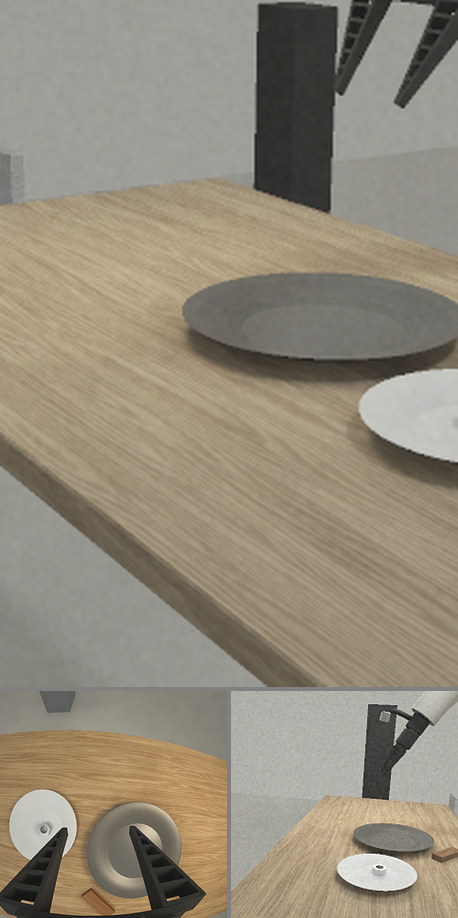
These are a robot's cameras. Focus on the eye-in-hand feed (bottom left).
The depth of the nut at 41,831 is 340 mm.
The Euclidean distance from the plate at 118,849 to the block at 97,903 measures 164 mm.
The distance between the lens and the block at 97,903 is 325 mm.
The spot at 130,724 lies at roughly 1494 mm from the camera.
Out of the spot at 23,764 and the spot at 70,702, closest to the camera is the spot at 23,764.
From the viewpoint of this photo, the spot at 62,815 is 361 mm away.
From the nut at 41,831 to the spot at 130,842 it is 241 mm.
